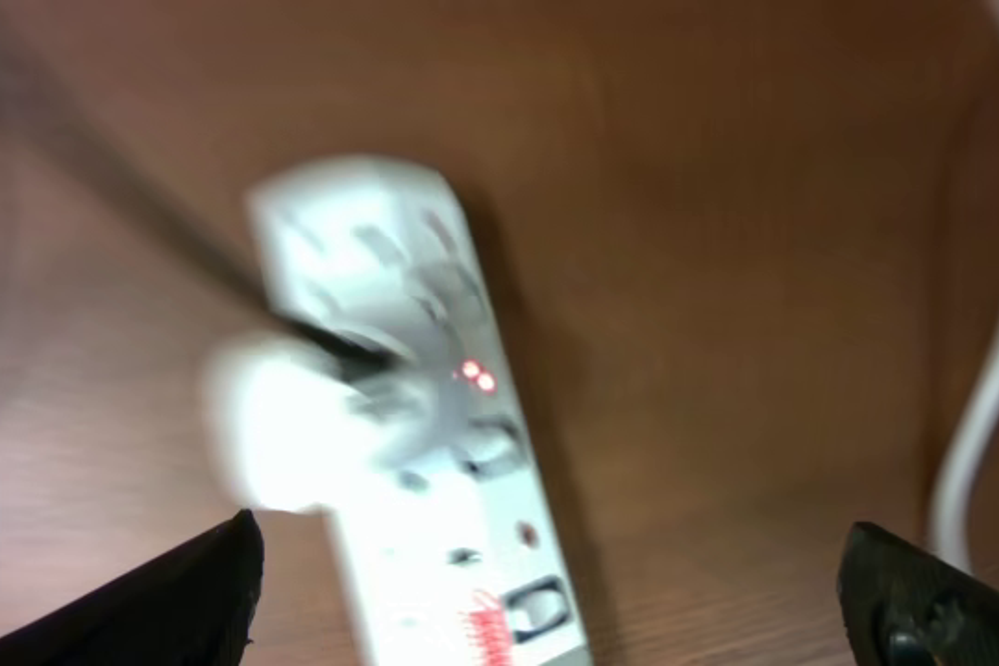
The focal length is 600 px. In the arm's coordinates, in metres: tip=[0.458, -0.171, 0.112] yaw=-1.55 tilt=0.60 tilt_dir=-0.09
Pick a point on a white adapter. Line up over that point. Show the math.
White adapter: pixel (394, 446)
Going straight down, the gripper lands at: (527, 489)
Offset right in the image ~ -0.039 m
Offset up in the image ~ 0.015 m
Image right, in the arm's axes = (cos(yaw), sin(yaw)) = (cos(-1.55), sin(-1.55)) = (0.021, -1.000)
Image up, in the arm's axes = (-sin(yaw), cos(yaw)) = (1.000, 0.021)
Move = offset right * image right + offset up * image up = -0.039 * (0.021, -1.000) + 0.015 * (1.000, 0.021) = (0.014, 0.039) m
Goal = tip + move = (0.458, -0.171) + (0.014, 0.039) = (0.472, -0.132) m
Length of the move = sqrt(0.014**2 + 0.039**2) = 0.041 m
Lined up before the move (within 0.02 m)? 0.041 >= 0.02, so no
